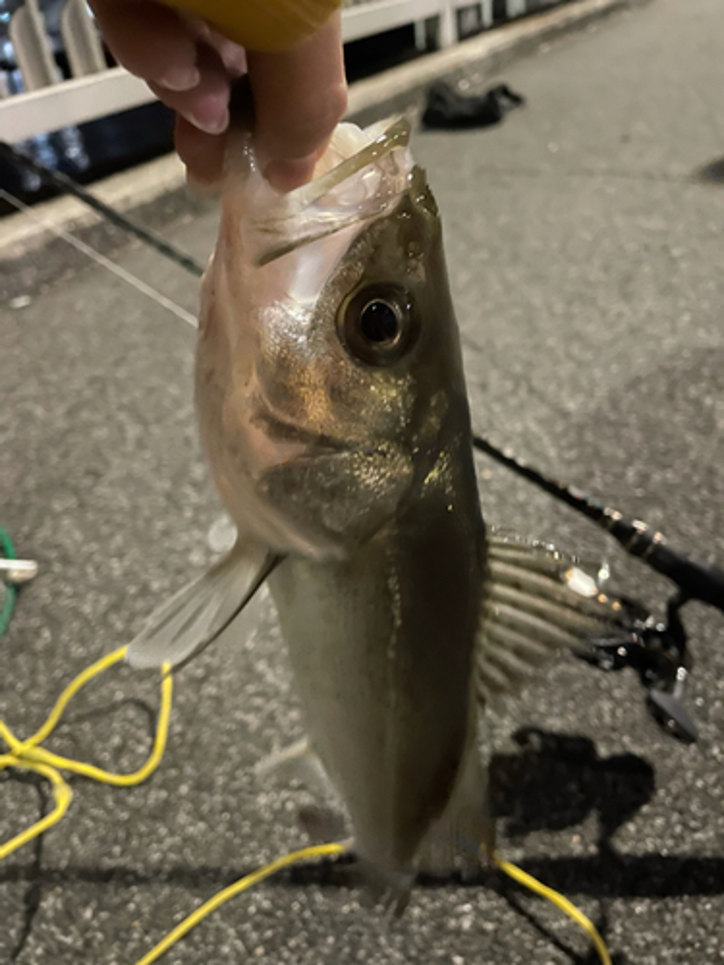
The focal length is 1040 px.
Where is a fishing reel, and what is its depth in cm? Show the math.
Location: (653, 662)
Endpoints: (622, 601), (692, 742)
Size in the image = sqrt((692 - 622)^2 + (742 - 601)^2) = 157 px
Actual size ≈ 9.0 cm
Distance from the camera = focal length * actual size / size in the image = 1040 * 9.0 / 157 = 59.6 cm
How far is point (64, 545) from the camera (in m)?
0.822
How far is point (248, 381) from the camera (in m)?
0.357
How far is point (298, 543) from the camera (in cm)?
38.5
